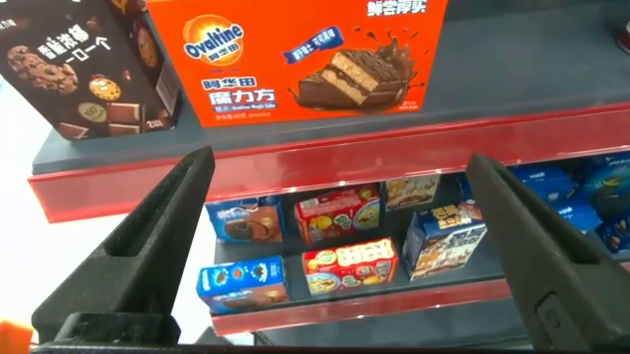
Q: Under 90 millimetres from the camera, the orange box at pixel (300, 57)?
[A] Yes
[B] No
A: [B]
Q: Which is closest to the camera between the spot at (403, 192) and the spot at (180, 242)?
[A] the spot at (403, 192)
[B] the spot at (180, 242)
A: [B]
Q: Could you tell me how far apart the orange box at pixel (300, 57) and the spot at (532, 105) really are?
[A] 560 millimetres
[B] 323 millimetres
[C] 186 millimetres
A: [C]
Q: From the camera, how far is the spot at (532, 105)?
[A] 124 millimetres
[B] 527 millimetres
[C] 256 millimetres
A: [C]
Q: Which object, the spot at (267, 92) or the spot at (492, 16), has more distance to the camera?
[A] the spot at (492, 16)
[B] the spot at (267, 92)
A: [A]
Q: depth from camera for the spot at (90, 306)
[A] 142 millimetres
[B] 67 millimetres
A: [B]
